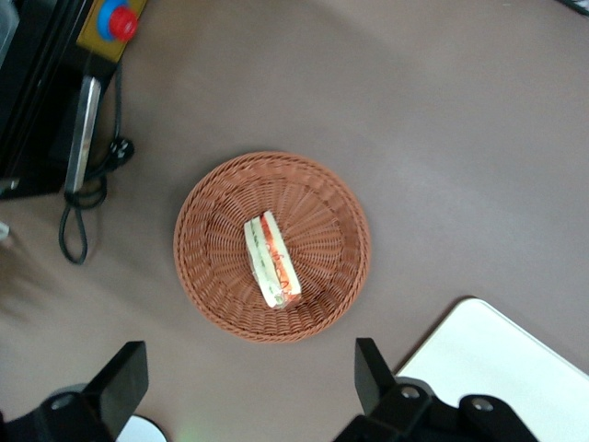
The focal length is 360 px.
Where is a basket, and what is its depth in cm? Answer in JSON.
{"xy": [198, 277], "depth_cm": 55.8}
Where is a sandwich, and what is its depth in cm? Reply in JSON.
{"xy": [271, 261], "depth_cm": 50.0}
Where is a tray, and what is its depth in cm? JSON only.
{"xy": [515, 369], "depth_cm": 60.5}
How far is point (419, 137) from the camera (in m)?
0.548
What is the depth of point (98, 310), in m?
0.619
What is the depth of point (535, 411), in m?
0.617
